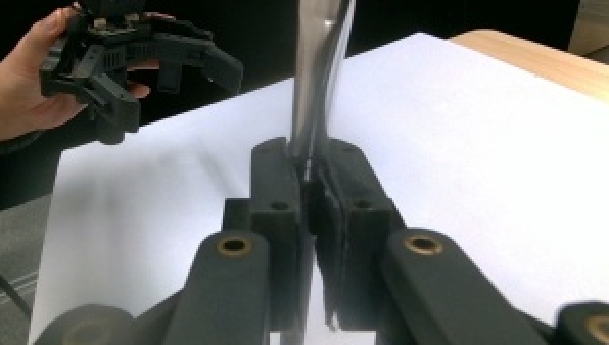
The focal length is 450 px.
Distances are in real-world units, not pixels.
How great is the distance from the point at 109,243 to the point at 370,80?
0.335 meters

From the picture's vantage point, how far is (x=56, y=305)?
0.318 metres

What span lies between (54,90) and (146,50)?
86mm

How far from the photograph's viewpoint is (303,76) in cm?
8.7

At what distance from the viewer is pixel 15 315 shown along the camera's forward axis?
1.277 meters

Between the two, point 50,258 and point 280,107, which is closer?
point 50,258

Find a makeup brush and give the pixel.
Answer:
[321,58]

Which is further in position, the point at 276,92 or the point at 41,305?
the point at 276,92

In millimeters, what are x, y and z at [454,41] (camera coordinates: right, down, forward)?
(205, -181, 620)

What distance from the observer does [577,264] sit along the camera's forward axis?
0.927ft

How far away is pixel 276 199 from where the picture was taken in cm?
8.2

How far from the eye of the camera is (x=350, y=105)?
48.4 cm

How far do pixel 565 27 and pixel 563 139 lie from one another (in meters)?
1.080

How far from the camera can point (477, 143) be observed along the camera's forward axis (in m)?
0.393

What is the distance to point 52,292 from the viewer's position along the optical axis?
32.8cm

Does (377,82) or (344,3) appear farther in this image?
(377,82)

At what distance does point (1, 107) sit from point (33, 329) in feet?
0.597

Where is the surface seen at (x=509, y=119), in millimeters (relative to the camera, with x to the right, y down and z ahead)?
(184, -49, 414)
